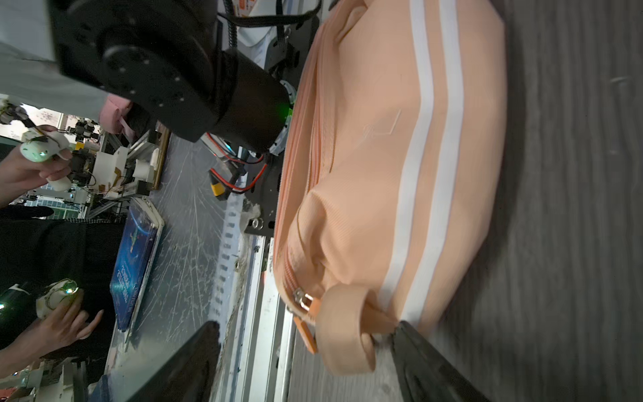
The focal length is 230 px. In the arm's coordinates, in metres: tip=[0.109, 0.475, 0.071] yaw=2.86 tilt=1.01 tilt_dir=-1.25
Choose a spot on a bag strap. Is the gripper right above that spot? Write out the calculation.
Bag strap: pixel (349, 342)
Spot straight below the gripper: (323, 326)
Gap right in the image ≈ 0.012 m
Gap up in the image ≈ -0.005 m
Image right, in the arm's axes = (cos(yaw), sin(yaw)) = (cos(2.86), sin(2.86)) = (-0.961, 0.278)
Image up, in the arm's axes = (-sin(yaw), cos(yaw)) = (-0.278, -0.961)
Move = gap right × image right + gap up × image up = 0.012 × (-0.961, 0.278) + (-0.005) × (-0.278, -0.961) = (-0.010, 0.008) m
Goal = tip + move = (0.109, 0.475) + (-0.010, 0.008) = (0.099, 0.483) m
Distance to move = √((-0.010)² + 0.008²) = 0.013 m
Lined up (within 0.02 m)? 0.013 < 0.02, so yes
